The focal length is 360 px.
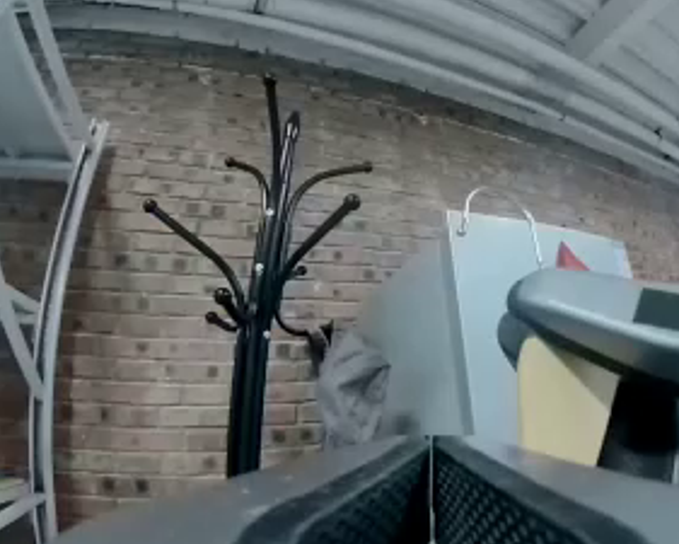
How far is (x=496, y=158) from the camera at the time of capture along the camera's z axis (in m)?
1.524

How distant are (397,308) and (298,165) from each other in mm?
700

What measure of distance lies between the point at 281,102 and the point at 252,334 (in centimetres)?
105.0

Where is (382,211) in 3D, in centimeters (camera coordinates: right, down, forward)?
(15.0, -21.4, 127.3)

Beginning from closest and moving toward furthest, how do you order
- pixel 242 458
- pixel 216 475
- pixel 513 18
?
pixel 242 458, pixel 216 475, pixel 513 18

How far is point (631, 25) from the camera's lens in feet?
3.772

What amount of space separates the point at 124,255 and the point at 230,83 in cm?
72.4

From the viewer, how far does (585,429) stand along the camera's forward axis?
0.390ft

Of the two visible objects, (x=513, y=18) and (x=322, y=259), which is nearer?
(x=322, y=259)

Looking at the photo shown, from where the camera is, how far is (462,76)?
1.388 m

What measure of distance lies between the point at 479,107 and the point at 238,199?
4.109 ft

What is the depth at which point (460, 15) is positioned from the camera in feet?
3.711

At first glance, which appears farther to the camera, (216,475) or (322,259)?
(322,259)

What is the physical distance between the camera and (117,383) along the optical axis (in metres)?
0.911

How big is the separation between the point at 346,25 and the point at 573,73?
104.8cm

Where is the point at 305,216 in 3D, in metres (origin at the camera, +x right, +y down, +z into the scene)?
(-0.112, -0.179, 1.191)

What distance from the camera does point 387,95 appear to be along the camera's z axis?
1.463 meters

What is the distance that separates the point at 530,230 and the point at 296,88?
1117mm

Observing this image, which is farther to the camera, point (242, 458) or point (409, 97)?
point (409, 97)

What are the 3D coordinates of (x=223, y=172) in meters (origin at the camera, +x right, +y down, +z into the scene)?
(-0.379, -0.313, 1.165)

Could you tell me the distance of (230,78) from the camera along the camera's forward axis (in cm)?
128.8

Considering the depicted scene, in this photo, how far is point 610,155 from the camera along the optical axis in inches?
74.03

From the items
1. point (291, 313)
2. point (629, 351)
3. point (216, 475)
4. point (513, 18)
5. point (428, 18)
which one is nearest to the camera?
point (629, 351)
